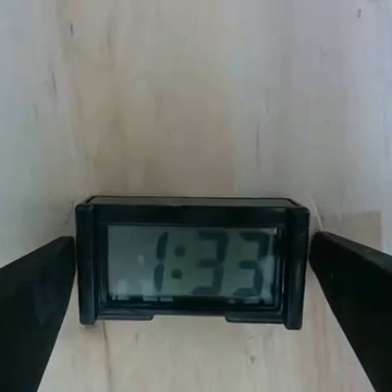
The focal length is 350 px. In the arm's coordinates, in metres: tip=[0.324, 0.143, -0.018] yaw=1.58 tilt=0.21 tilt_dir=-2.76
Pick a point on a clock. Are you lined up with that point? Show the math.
Clock: pixel (191, 261)
Going straight down, the gripper lands at: (204, 252)
Gap right in the image ≈ -0.003 m
Gap up in the image ≈ 0.001 m
Image right, in the arm's axes = (cos(yaw), sin(yaw)) = (cos(1.58), sin(1.58)) = (-0.009, 1.000)
Image up, in the arm's axes = (-sin(yaw), cos(yaw)) = (-1.000, -0.009)
Move = gap right × image right + gap up × image up = -0.003 × (-0.009, 1.000) + 0.001 × (-1.000, -0.009) = (-0.001, -0.003) m
Goal = tip + move = (0.324, 0.143) + (-0.001, -0.003) = (0.323, 0.140) m
Length of the move = √((-0.001)² + (-0.003)²) = 0.003 m
Lined up (within 0.02 m)? 0.003 < 0.02, so yes
